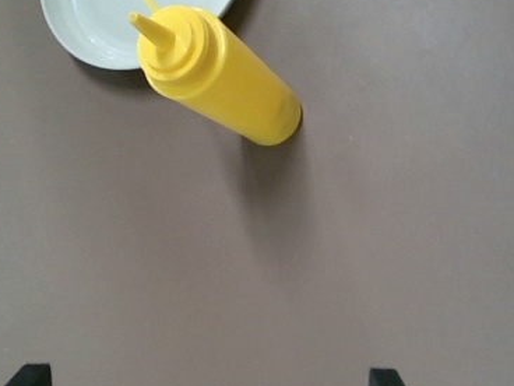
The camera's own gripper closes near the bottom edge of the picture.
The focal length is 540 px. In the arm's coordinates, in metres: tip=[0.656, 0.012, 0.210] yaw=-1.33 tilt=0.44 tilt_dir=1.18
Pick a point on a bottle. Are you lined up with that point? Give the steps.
Bottle: at (196, 62)
Where the gripper would land: (345, 313)
Gap right in the image ≈ -0.039 m
Gap up in the image ≈ 0.128 m
Image right, in the arm's axes = (cos(yaw), sin(yaw)) = (cos(-1.33), sin(-1.33)) = (0.238, -0.971)
Image up, in the arm's axes = (-sin(yaw), cos(yaw)) = (0.971, 0.238)
Move = gap right × image right + gap up × image up = -0.039 × (0.238, -0.971) + 0.128 × (0.971, 0.238) = (0.115, 0.068) m
Target = tip + move = (0.656, 0.012) + (0.115, 0.068) = (0.771, 0.080) m
Length of the move = √(0.115² + 0.068²) = 0.134 m
Lined up (within 0.02 m)? 0.134 ≥ 0.02, so no
